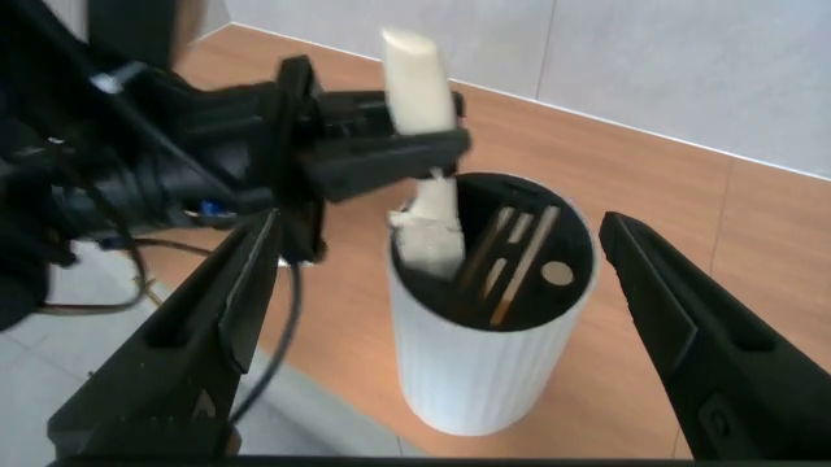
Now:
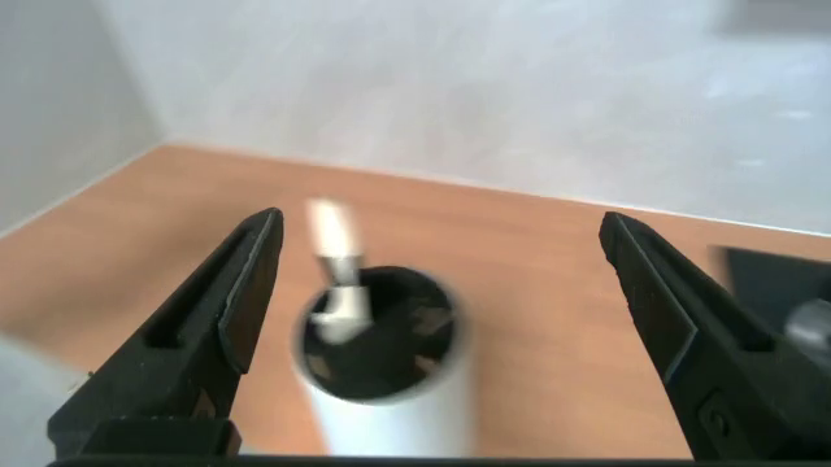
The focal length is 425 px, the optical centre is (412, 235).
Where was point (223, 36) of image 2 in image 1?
out of view
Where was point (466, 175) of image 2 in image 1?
[586, 100]
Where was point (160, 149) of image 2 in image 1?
[227, 28]
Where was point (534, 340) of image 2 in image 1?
hidden
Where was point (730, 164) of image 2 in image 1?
out of view
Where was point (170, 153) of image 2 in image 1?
[238, 34]
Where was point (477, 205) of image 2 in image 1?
[592, 138]
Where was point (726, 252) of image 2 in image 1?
out of view
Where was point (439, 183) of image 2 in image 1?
[547, 105]
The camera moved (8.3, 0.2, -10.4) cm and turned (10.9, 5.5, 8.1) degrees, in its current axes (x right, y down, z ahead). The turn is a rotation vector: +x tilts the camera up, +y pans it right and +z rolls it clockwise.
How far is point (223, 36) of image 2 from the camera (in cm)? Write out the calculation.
In image 1: out of view, so can't triangulate
Estimated depth ~ 87.0 cm
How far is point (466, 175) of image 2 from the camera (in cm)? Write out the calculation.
In image 1: (586, 100)
Lens distortion: small
Without the rotation = (586, 100) rotated by (-10.9, -5.5, -8.1) degrees = (520, 169)
Disparity in x = 520 - 466 = 54 px
Pixels from centre = 520 - 412 = 108 px
Depth = (focal length * move right - pixels from centre * move ahead) / disparity = (425 * 8.3 - 108 * (-10.4)) / 54 = (3527.5 - (-1123.2)) / 54 = 4650.7 / 54 = 86.1 cm
